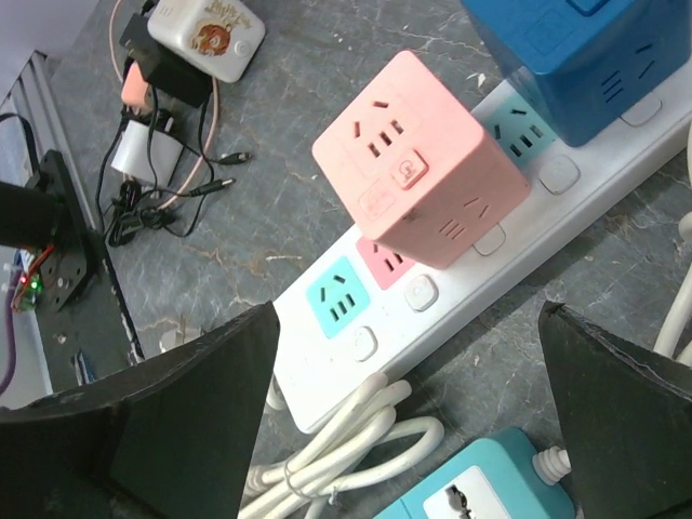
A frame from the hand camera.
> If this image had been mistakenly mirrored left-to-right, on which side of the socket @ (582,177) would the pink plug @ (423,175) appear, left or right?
Right.
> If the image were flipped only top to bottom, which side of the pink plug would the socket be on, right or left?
Right.
